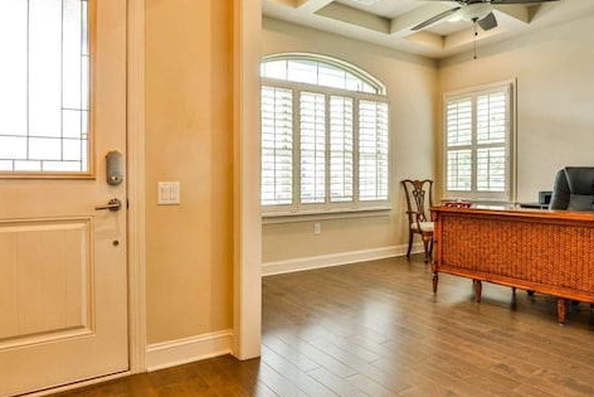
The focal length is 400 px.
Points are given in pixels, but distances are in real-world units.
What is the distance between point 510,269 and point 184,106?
2778mm

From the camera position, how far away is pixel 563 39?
15.6 ft

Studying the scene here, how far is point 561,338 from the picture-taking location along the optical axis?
9.20 ft

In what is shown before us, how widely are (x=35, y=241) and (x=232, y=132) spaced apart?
1183 mm

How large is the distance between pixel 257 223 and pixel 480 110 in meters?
4.43

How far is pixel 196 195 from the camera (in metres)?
2.33

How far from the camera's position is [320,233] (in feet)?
16.2

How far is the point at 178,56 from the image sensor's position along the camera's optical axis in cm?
221

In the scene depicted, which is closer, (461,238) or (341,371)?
(341,371)

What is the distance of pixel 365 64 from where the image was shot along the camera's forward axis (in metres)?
5.30

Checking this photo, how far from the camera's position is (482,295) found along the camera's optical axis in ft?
12.5

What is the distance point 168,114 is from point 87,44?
52 cm

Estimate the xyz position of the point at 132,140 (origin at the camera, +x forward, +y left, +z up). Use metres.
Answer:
(2.08, 0.88, 0.31)

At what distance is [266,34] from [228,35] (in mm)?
2203

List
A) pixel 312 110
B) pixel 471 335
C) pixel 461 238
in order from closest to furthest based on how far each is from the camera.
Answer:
pixel 471 335
pixel 461 238
pixel 312 110

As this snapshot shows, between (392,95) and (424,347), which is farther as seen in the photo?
(392,95)

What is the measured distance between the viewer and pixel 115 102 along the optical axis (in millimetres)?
2027

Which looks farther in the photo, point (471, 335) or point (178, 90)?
point (471, 335)

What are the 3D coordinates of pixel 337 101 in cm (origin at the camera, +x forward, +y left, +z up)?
(503, -51, 124)

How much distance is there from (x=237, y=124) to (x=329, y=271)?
110 inches

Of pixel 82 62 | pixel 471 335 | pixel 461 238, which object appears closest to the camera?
pixel 82 62

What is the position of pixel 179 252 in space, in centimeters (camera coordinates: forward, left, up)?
(228, 68, -31)

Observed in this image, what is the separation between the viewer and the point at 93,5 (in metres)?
1.95
